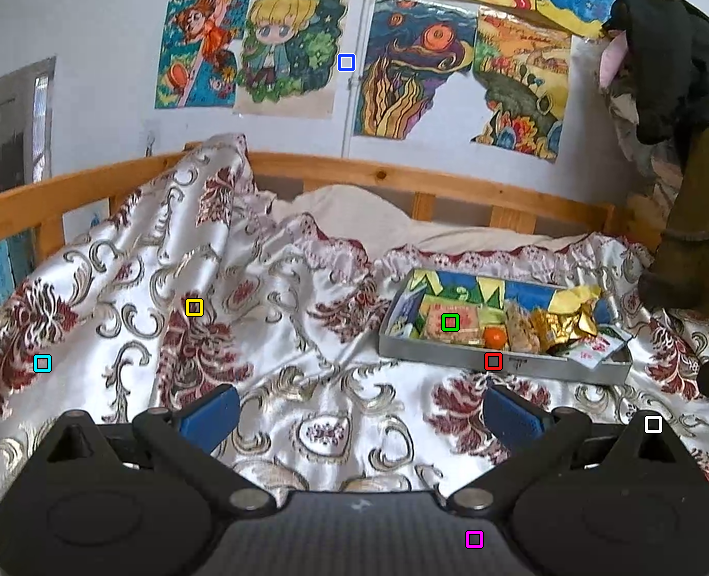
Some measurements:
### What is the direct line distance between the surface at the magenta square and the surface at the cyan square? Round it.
35 cm

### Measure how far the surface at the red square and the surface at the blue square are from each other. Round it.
76 cm

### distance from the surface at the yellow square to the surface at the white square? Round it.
41 cm

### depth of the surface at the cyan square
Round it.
24 cm

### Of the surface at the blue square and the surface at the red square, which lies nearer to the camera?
the surface at the red square

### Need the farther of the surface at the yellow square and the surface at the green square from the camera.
the surface at the green square

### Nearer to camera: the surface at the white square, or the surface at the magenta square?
the surface at the magenta square

